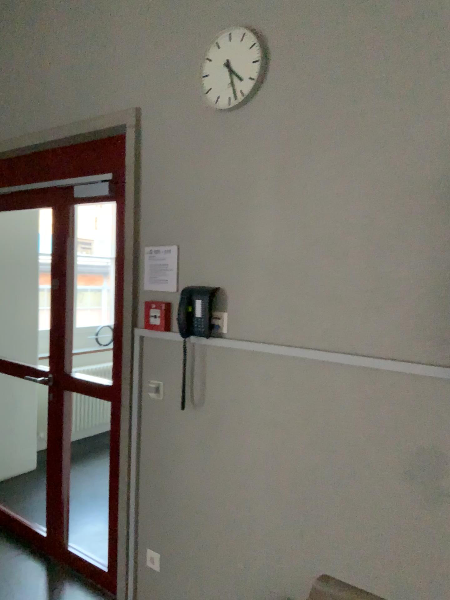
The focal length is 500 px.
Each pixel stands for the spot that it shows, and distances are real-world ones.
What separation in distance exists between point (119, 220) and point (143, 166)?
285 mm

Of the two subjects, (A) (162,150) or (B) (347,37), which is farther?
(A) (162,150)

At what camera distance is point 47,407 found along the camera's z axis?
2936 millimetres

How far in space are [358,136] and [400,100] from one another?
6.6 inches

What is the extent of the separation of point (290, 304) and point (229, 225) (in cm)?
43

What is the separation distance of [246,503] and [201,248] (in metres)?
1.08

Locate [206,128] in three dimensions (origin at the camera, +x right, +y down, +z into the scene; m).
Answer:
(-0.08, -0.70, 2.14)

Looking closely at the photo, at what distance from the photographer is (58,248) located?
9.50 feet

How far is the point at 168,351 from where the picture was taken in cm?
230

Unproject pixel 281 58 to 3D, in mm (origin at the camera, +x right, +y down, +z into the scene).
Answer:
(217, -893, 1907)

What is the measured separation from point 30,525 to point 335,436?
2.26 m

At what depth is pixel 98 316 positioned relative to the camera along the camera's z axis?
443 cm

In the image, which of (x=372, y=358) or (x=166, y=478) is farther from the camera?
(x=166, y=478)

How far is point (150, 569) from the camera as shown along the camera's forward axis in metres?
2.40

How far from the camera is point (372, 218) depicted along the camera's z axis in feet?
5.59

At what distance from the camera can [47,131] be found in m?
2.86

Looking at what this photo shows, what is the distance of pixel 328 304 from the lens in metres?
1.81

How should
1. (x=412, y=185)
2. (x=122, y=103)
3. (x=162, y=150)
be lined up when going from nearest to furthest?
(x=412, y=185) < (x=162, y=150) < (x=122, y=103)

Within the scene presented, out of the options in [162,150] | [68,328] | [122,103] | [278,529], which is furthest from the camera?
[68,328]

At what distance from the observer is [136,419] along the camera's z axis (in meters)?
2.44

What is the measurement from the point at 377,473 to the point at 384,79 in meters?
1.32

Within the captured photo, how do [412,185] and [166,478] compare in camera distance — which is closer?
[412,185]

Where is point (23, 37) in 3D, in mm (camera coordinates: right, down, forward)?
(-1204, -1536, 3010)
